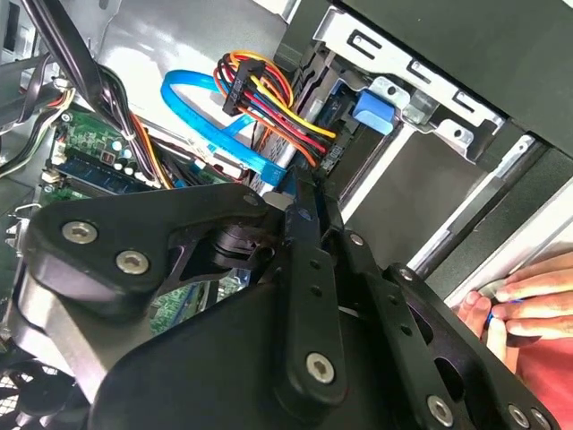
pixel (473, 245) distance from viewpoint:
16 centimeters
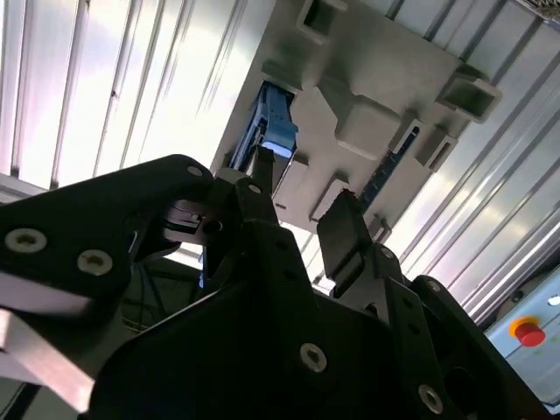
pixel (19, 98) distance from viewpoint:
33 centimeters
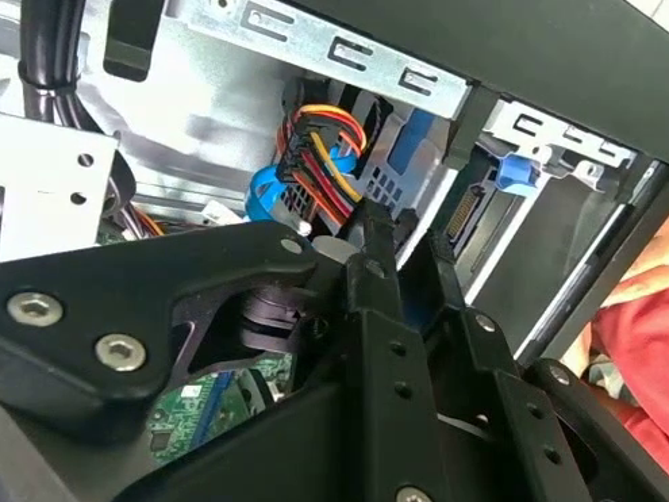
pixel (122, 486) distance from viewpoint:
6 centimeters
